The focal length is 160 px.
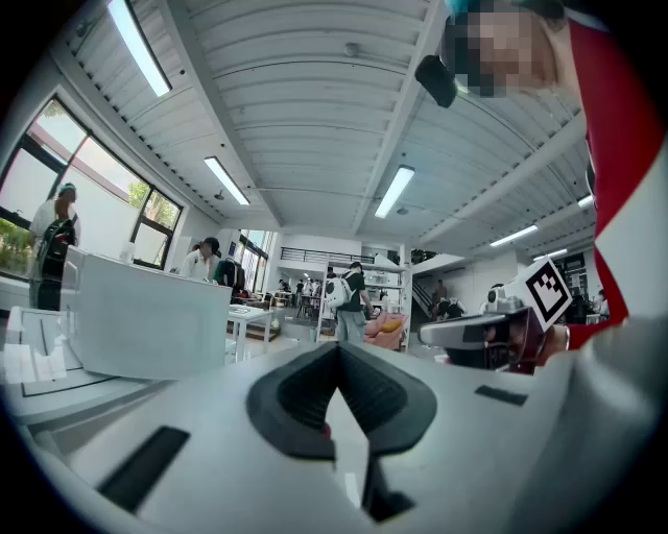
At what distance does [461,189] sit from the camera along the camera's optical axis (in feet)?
6.904

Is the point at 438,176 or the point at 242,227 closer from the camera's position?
the point at 438,176

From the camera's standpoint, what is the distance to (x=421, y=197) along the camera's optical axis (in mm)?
2563

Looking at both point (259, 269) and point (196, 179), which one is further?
point (259, 269)

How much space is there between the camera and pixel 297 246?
5.117m

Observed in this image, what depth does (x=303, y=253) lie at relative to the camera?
508.3cm

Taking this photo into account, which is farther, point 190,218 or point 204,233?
point 204,233

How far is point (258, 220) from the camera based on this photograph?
3.867m

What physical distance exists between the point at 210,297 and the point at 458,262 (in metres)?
5.972

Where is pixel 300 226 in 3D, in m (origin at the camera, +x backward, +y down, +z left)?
(-3.978, -1.002, 0.877)

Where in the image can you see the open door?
(146, 323)

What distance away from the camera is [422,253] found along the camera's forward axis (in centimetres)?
530.4

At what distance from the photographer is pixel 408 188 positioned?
7.826 feet

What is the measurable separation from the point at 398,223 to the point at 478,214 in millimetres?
1800

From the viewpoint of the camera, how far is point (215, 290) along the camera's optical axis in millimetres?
325

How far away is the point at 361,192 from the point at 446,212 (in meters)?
1.873

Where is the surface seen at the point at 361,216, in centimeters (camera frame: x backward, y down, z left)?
(-314.0, -101.0, -56.6)

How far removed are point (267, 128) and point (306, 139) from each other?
495mm
